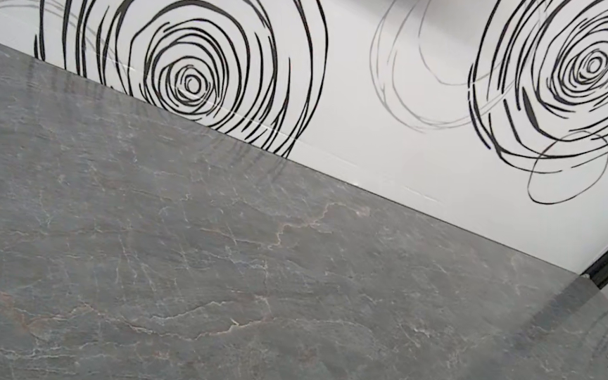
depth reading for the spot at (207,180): 0.448 metres.
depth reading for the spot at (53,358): 0.233 metres.
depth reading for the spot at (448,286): 0.541 metres.
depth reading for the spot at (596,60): 0.666 metres.
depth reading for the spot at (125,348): 0.261 metres.
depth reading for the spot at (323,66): 0.590 metres.
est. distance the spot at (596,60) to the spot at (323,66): 0.357 metres.
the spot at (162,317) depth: 0.293 metres.
